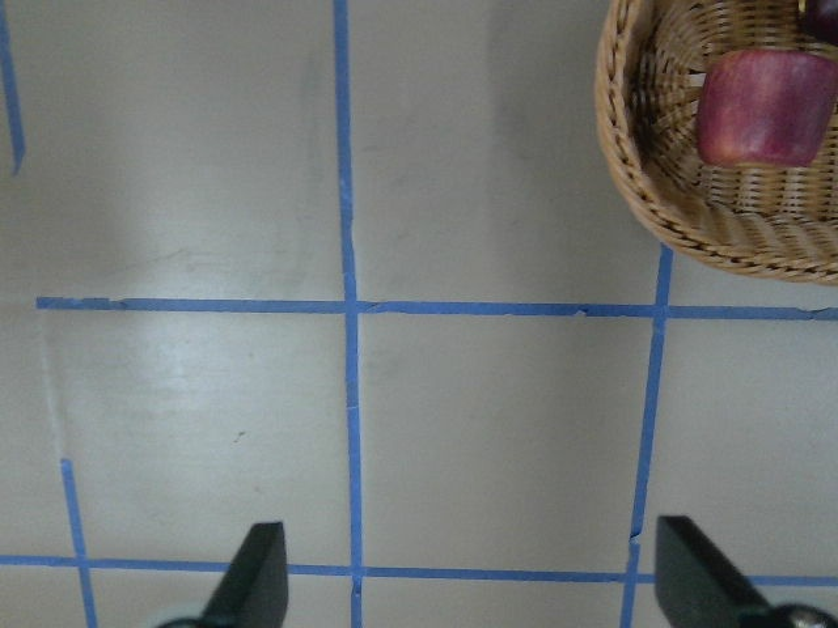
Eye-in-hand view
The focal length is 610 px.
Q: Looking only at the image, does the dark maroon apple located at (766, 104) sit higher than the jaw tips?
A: yes
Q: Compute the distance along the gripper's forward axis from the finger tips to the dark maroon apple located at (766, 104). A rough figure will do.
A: 20 centimeters
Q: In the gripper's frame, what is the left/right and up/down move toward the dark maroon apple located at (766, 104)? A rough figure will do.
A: right: 18 centimeters, up: 16 centimeters
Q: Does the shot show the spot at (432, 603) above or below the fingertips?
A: below
